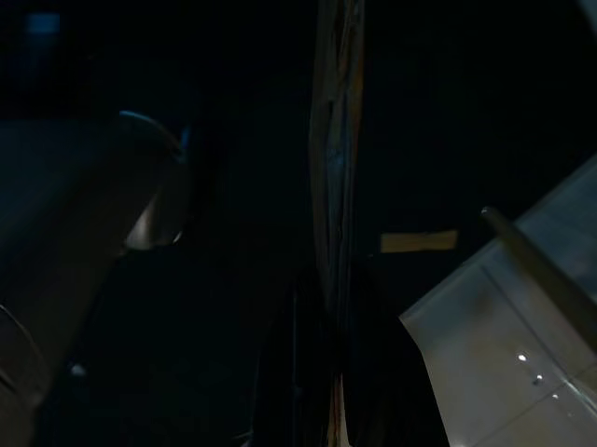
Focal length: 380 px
<question>Checking: how far is the spot at (174,423) from my camera right now?</question>
<answer>Seen from the camera, the spot at (174,423) lies at a depth of 0.879 m.</answer>
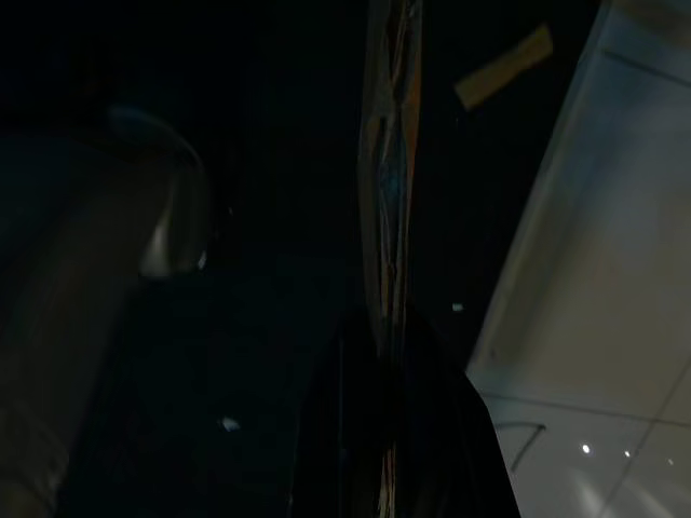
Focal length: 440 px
<question>Checking: how far is the spot at (557,78) from my camera right now?</question>
<answer>Seen from the camera, the spot at (557,78) lies at a depth of 0.593 m.</answer>
